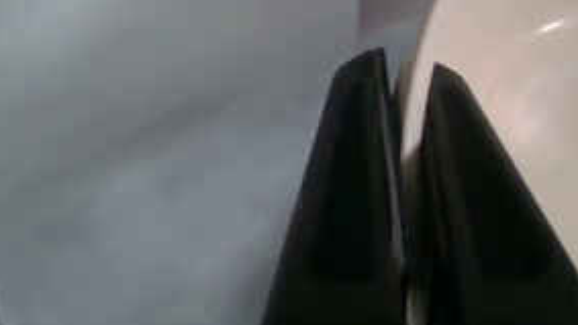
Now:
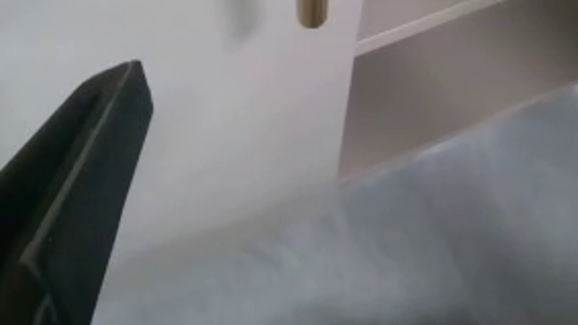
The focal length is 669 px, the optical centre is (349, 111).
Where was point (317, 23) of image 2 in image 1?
out of view
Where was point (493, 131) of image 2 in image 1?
out of view
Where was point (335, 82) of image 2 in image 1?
out of view
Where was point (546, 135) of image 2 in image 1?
out of view
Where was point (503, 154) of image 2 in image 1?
out of view
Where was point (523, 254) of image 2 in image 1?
hidden
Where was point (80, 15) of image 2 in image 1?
out of view
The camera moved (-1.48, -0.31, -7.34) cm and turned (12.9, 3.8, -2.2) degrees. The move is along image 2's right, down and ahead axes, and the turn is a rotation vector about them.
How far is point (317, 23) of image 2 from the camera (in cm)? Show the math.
In image 1: out of view, so can't triangulate
Estimated depth: about 24.4 cm
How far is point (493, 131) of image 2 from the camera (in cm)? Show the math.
In image 1: out of view, so can't triangulate
Estimated depth: about 82.1 cm
